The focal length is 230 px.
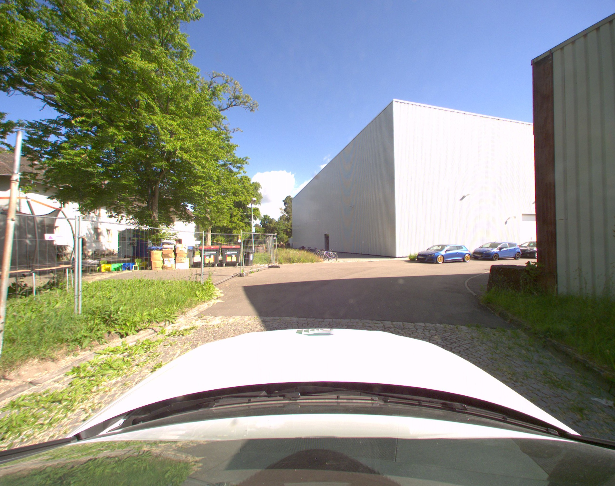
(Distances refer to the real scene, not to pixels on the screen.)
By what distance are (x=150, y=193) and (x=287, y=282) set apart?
12.2 m

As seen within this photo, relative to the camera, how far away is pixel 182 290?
6273 mm

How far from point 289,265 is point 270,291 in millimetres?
7877

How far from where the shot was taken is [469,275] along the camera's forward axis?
35.8ft

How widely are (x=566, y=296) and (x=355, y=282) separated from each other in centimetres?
538

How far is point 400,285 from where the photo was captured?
7.99m

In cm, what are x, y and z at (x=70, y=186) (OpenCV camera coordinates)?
(-1301, -293, 1241)

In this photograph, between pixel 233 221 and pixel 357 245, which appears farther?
pixel 233 221

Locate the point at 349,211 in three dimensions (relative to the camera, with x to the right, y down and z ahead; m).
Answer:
(5.00, -3.93, 30.47)

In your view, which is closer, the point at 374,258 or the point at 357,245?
the point at 374,258

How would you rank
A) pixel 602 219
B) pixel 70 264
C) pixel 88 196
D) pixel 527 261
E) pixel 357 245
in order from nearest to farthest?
pixel 602 219 < pixel 527 261 < pixel 70 264 < pixel 88 196 < pixel 357 245

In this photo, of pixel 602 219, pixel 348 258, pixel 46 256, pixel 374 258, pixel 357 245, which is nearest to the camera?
pixel 602 219

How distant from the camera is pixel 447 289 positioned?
24.3ft

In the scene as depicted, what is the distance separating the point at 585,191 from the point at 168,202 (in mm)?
22813

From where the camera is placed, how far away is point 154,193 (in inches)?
587

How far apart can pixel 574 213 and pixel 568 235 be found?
1.54 ft

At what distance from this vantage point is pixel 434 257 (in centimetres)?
1630

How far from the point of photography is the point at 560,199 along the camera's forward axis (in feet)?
16.5

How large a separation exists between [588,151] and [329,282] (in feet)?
23.0

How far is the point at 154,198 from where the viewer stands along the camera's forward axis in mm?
15024

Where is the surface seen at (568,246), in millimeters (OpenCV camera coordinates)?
(5499, 107, 4935)

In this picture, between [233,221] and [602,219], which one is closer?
[602,219]

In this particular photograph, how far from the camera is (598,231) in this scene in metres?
4.51
